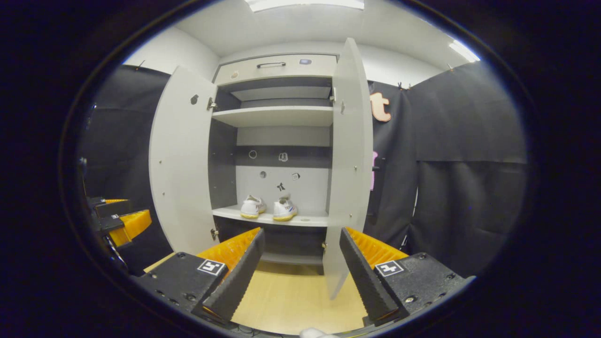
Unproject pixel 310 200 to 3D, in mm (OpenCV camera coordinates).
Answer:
(40, 158, 757)

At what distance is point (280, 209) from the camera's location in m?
0.51

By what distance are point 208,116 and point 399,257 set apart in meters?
0.66

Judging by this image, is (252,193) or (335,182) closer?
(335,182)

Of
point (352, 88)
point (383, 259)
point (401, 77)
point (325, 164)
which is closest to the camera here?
point (383, 259)

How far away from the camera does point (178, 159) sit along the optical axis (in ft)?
1.10

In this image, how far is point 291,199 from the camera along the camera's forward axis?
763 millimetres

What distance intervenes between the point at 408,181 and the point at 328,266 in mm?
948

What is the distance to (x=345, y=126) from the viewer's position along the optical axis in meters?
0.31

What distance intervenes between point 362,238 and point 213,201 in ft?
1.98

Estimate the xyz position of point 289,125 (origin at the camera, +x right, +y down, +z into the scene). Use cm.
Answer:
(-6.1, -26.8, 70.5)

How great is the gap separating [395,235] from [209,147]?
143.6 centimetres

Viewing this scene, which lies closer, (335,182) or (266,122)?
(335,182)

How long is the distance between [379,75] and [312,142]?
100.3cm

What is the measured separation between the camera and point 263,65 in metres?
0.43

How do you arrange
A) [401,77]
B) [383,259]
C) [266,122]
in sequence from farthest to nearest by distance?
[401,77] > [266,122] > [383,259]

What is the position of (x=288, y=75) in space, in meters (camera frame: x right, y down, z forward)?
(-0.049, -0.407, 0.442)

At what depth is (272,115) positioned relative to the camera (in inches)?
21.06

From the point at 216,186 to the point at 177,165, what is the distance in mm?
249

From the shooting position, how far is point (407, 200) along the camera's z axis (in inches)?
37.24

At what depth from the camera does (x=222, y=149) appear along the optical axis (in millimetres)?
604

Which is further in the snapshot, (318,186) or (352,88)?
(318,186)

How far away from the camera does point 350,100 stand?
0.866ft
